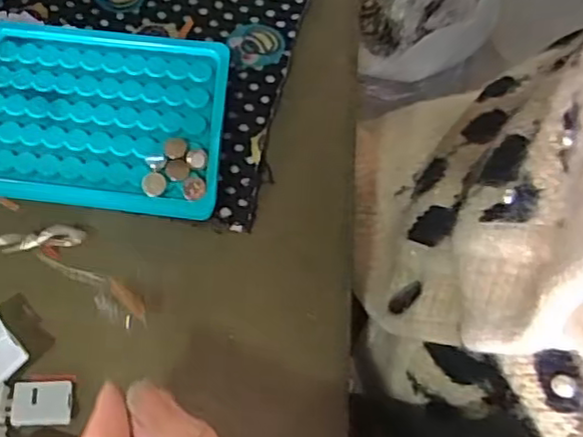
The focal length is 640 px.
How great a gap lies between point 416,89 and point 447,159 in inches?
30.37

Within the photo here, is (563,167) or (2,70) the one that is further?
(2,70)

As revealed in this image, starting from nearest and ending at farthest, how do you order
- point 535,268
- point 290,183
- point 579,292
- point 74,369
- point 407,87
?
1. point 579,292
2. point 535,268
3. point 74,369
4. point 290,183
5. point 407,87

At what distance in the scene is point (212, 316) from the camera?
315mm

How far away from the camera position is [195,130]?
1.051ft

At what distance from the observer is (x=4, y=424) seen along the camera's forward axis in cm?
27.5

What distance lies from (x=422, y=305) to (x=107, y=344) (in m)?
0.161

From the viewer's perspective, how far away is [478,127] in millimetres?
412

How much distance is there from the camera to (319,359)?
318 mm

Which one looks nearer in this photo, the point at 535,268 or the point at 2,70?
the point at 535,268

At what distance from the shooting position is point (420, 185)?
39.7 cm

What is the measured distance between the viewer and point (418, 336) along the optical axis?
1.149 feet

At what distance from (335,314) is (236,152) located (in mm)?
95

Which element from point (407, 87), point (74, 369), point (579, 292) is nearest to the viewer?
point (579, 292)

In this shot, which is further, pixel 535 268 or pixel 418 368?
pixel 418 368

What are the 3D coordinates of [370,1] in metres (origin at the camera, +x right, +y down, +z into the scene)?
(0.115, -0.347, 1.053)

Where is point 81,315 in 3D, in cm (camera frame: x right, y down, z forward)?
(-10.3, 4.8, 30.3)

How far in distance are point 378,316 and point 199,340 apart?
0.359ft

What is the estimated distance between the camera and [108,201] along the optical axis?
303 mm

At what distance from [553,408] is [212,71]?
0.210 m

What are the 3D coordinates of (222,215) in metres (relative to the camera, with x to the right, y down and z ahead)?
(-0.037, -0.002, 0.327)

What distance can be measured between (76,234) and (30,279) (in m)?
0.033

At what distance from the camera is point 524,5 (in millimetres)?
1256
